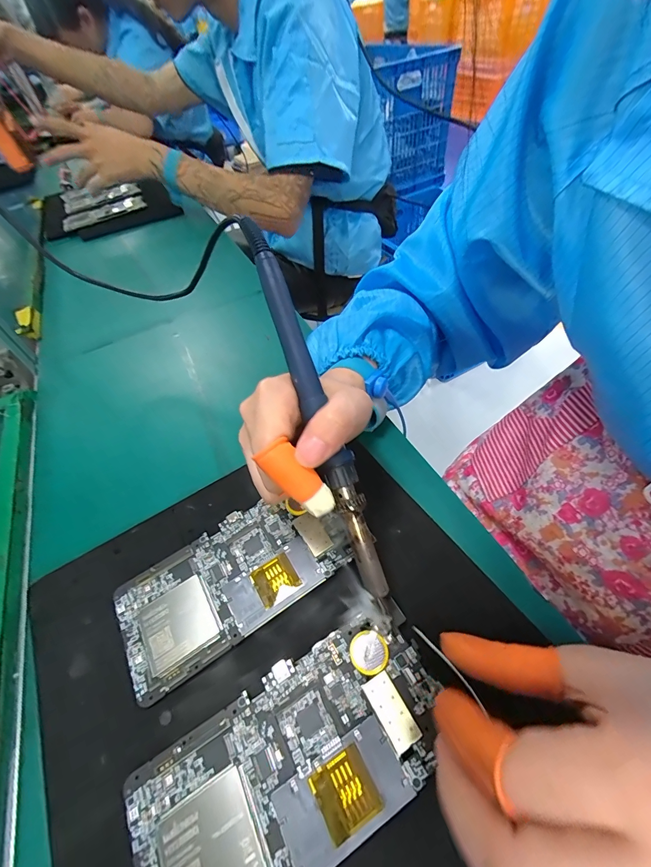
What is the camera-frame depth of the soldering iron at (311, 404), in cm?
20.0
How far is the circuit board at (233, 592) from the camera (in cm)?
22.5
